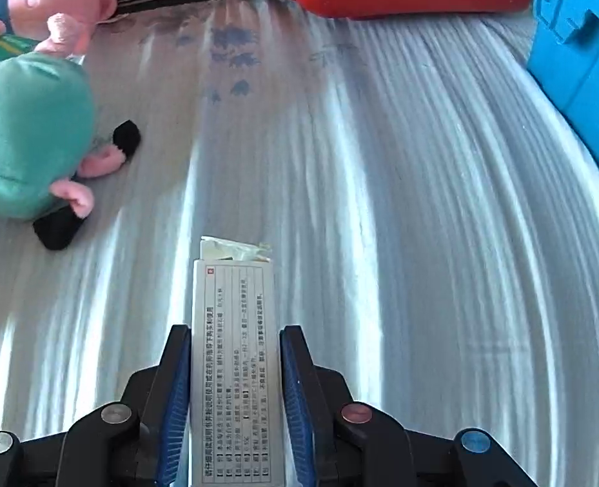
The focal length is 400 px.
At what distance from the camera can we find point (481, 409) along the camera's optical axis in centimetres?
17.6

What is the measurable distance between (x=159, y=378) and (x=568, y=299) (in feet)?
0.761

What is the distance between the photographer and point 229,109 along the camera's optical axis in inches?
10.22

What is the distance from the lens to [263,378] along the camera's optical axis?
11.0 cm

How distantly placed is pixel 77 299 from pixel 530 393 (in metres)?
0.254

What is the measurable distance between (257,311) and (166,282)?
0.321 feet

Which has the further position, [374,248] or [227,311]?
[374,248]

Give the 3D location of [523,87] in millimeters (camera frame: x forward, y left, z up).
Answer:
(290, -202, 132)

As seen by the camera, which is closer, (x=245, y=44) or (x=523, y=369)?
(x=523, y=369)

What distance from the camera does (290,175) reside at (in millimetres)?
235

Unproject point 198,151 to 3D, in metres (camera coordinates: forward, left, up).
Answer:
(0.241, 0.063, 0.058)

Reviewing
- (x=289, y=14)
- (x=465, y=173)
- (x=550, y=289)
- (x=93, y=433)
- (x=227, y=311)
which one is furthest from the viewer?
(x=289, y=14)

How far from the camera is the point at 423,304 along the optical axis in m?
0.201

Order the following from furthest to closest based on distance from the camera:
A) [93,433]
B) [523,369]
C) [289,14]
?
[289,14] > [523,369] > [93,433]

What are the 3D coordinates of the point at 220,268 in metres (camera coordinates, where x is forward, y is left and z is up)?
(0.125, 0.025, -0.008)

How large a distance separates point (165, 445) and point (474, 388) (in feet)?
0.539

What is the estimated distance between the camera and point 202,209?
0.725 ft

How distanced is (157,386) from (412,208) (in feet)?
0.597

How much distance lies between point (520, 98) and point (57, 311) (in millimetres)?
374

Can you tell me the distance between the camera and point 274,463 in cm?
10.0

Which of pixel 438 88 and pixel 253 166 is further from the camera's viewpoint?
pixel 438 88

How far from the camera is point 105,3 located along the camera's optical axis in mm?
295

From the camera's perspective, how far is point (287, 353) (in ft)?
0.361
